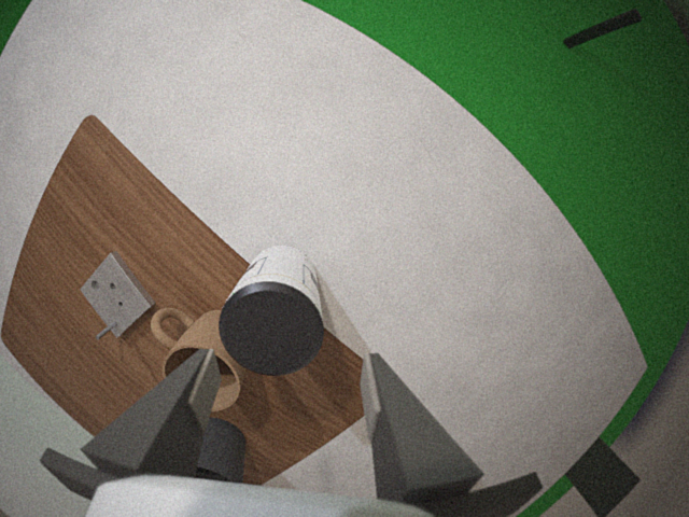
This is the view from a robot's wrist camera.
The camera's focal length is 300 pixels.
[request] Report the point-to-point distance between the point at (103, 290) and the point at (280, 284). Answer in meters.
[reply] 0.240
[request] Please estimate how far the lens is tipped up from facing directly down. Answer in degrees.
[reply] 15
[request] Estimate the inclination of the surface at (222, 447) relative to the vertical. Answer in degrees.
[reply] 4
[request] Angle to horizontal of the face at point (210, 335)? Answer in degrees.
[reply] 89
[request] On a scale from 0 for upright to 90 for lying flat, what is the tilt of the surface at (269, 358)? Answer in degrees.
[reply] 90
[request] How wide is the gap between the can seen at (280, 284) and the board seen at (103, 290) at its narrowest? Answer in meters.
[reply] 0.112
